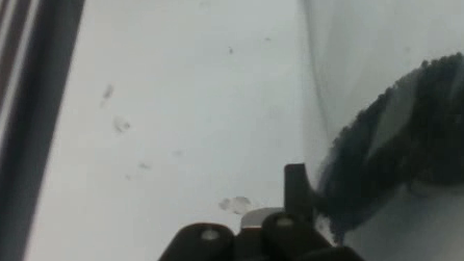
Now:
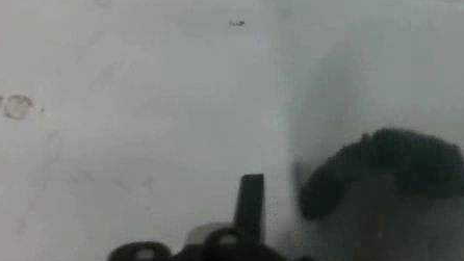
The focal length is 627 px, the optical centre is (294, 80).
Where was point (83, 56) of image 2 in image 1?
[273, 160]
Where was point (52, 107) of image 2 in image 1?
[263, 202]
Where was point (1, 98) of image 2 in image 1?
[229, 200]
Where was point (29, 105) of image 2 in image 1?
[248, 203]
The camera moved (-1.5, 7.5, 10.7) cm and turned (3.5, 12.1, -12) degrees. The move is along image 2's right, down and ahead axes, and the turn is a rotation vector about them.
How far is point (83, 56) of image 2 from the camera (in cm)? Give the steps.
Same point in image 1: (273, 160)
Lens distortion: small
Without the rotation = (273, 160) rotated by (-3.5, -12.1, 12) degrees = (116, 182)
Parallax in y = 182 - 56 = 126 px
Pixels from centre = 182 - 80 = 102 px
Depth = (focal length * move down - pixels from centre * move ahead) / parallax = (627 * 7.5 - 102 * 10.7) / 126 = (4702.5 - 1091.4) / 126 = 3611.1 / 126 = 28.7 cm
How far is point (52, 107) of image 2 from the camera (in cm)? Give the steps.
Same point in image 1: (263, 202)
Lens distortion: small
Without the rotation = (263, 202) rotated by (-3.5, -12.1, 12) degrees = (96, 224)
Parallax in y = 224 - 107 = 117 px
Pixels from centre = 224 - 80 = 144 px
Depth = (focal length * move down - pixels from centre * move ahead) / parallax = (627 * 7.5 - 144 * 10.7) / 117 = (4702.5 - 1540.8) / 117 = 3161.7 / 117 = 27.0 cm
